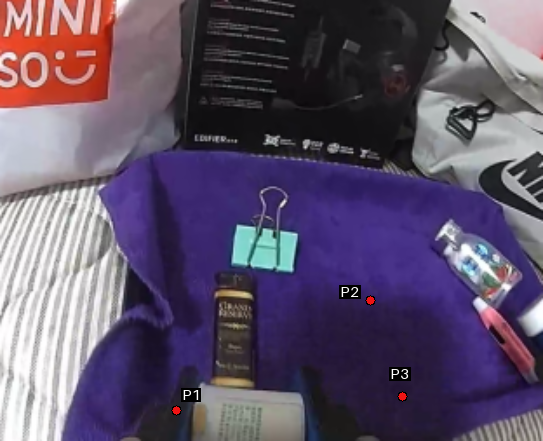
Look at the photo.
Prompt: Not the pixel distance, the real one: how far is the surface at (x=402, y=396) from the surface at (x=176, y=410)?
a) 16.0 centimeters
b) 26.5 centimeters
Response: a

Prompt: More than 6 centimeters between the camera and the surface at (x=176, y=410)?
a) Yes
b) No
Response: a

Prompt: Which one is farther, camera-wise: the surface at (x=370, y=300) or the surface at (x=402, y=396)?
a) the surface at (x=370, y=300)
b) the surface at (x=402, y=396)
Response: a

